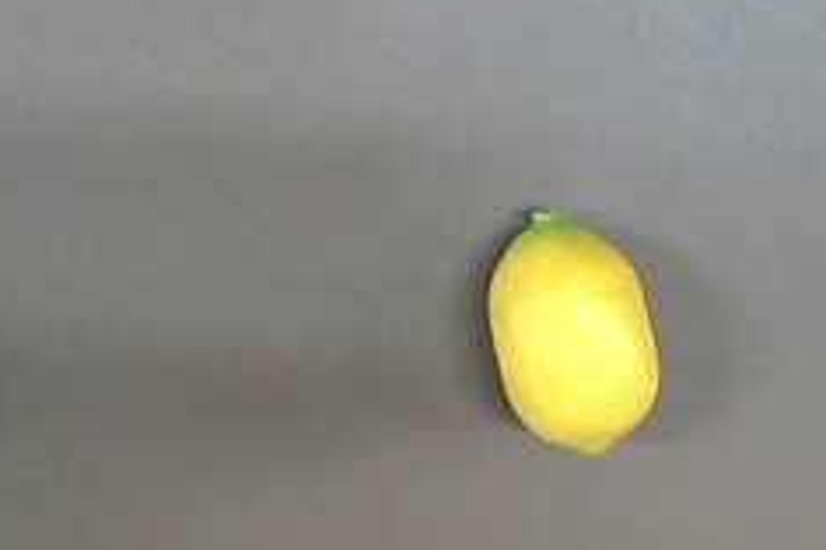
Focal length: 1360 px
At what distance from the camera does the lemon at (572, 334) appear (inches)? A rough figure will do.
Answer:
Its depth is about 19 in.
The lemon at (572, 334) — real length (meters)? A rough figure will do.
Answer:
Approximately 0.09 m.
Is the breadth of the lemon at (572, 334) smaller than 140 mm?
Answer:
yes
